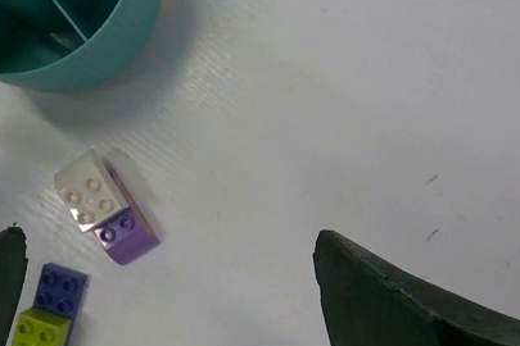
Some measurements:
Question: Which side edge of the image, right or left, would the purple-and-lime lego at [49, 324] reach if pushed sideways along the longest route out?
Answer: Right.

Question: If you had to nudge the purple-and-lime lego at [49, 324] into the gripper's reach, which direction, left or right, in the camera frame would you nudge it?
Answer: Right.

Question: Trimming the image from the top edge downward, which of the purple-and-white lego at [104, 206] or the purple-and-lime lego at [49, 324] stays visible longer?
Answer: The purple-and-lime lego.

